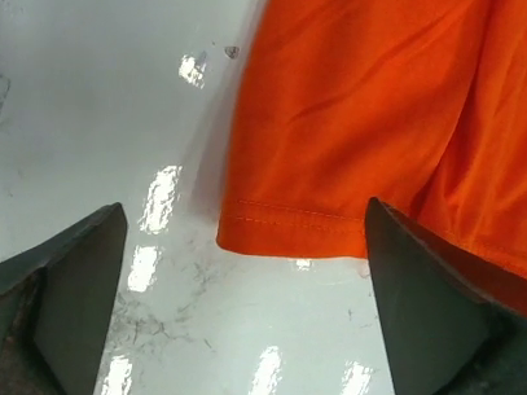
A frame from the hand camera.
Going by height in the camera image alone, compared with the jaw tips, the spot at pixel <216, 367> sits lower.
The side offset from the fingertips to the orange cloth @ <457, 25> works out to 8.6 centimetres to the right.
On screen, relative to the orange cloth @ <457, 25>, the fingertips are lower.
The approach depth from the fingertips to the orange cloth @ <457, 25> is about 8.7 centimetres.
